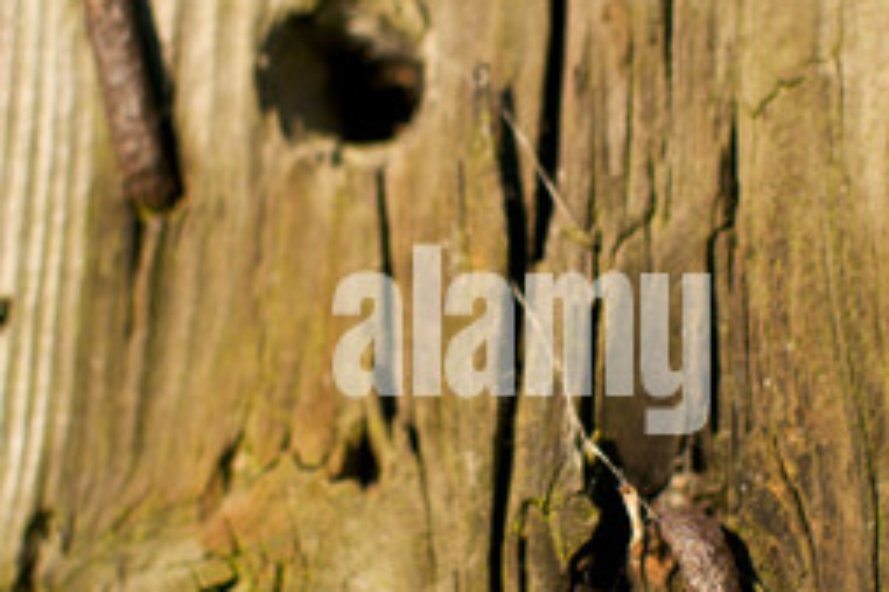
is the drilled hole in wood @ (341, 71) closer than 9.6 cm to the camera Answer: no
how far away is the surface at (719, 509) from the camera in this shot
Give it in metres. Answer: 0.181 m
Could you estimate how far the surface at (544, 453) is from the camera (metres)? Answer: 0.182 m
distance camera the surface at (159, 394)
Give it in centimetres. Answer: 19.3 cm
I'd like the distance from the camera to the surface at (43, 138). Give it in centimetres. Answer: 19.7 cm
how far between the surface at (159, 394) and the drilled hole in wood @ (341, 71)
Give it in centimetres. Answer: 4.6 cm
